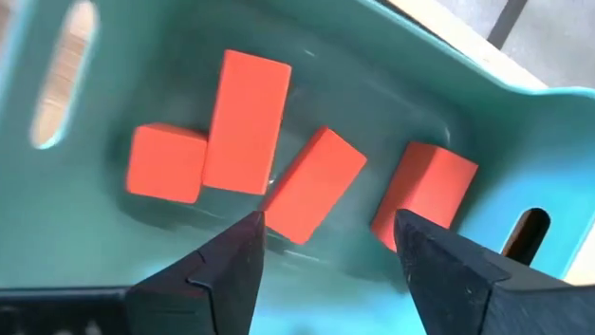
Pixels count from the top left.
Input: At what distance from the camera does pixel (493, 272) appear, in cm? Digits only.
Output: 6.2
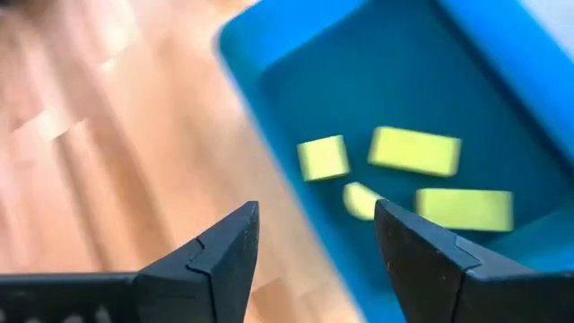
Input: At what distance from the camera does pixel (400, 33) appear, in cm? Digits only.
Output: 26.0
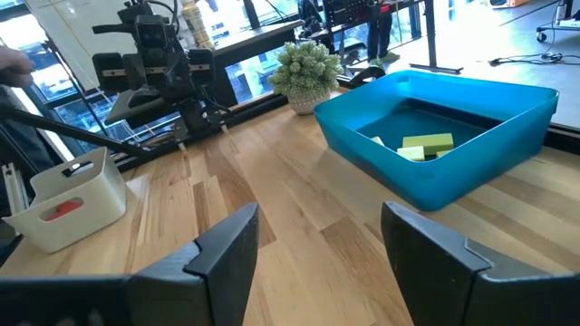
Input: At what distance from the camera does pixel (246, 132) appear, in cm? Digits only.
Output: 66.0
